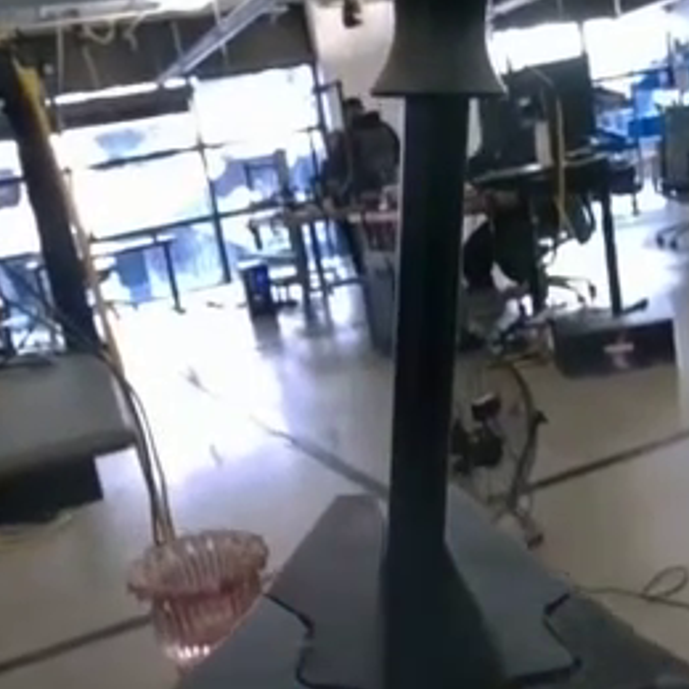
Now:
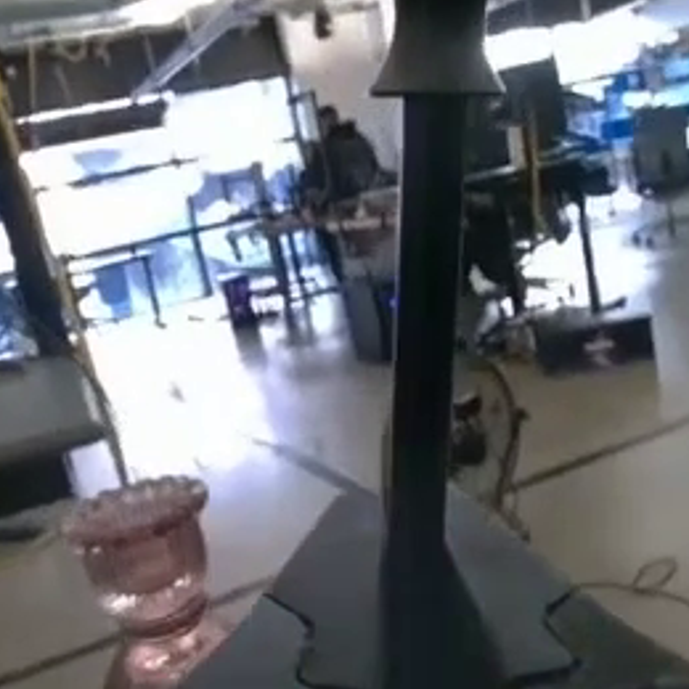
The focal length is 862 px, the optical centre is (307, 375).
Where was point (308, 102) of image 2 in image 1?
[334, 91]
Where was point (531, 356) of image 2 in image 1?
[550, 356]
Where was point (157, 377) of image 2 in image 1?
[175, 361]
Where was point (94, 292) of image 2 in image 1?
[113, 275]
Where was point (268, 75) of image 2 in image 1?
[295, 63]
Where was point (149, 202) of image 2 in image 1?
[171, 187]
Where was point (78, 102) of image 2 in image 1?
[104, 84]
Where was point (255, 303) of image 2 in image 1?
[275, 291]
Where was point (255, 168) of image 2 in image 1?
[278, 155]
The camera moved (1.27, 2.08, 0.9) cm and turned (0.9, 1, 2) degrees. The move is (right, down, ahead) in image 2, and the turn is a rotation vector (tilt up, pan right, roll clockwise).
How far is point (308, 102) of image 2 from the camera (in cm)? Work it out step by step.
Same point in image 1: (334, 91)
Lens distortion: small
Without the rotation = (334, 91) rotated by (-0.9, -1, -2) degrees = (309, 106)
Disparity in y = 106 − 102 = 4 px, too small to triangulate
Depth by eye ≈ 548.1 cm
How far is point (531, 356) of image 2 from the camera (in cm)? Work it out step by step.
Same point in image 1: (550, 356)
Lens distortion: small
Without the rotation = (550, 356) rotated by (-0.9, -1, -2) degrees = (533, 361)
Disparity in y = 361 − 356 = 5 px, too small to triangulate
Depth by eye ≈ 434.9 cm
